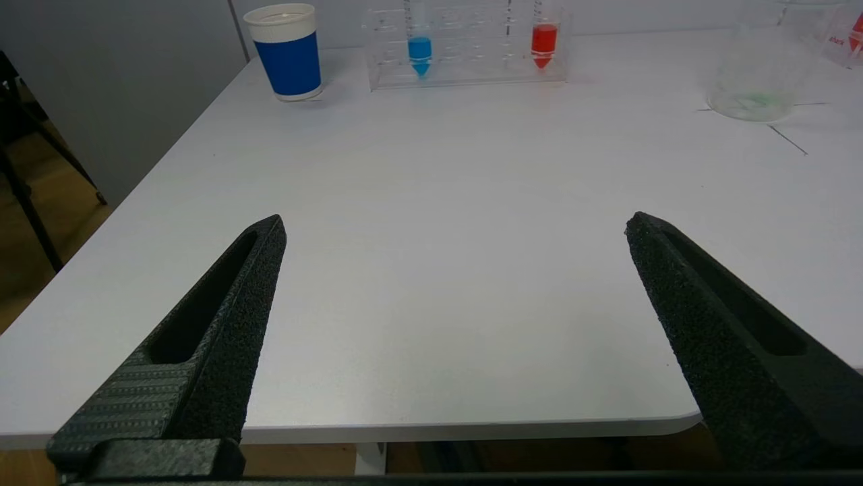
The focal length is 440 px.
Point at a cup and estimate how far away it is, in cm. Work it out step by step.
Position in the image: (283, 29)
Endpoints: (260, 55), (317, 49)
Size in pixels = sqrt((317 - 260)**2 + (55 - 49)**2) = 57 px
Real size ~ 6.4 cm
Depth = focal length * real size / size in pixels = 440 * 6.4 / 57 = 49.4 cm
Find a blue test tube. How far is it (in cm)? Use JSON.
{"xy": [421, 36], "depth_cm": 56.2}
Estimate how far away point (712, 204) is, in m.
0.334
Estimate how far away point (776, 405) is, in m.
0.067
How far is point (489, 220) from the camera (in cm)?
33.9
